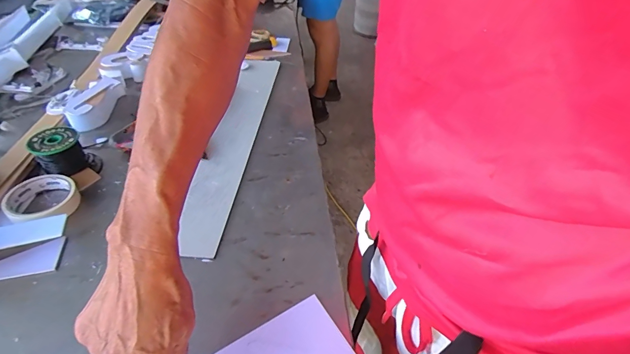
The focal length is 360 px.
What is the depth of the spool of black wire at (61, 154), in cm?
57.6
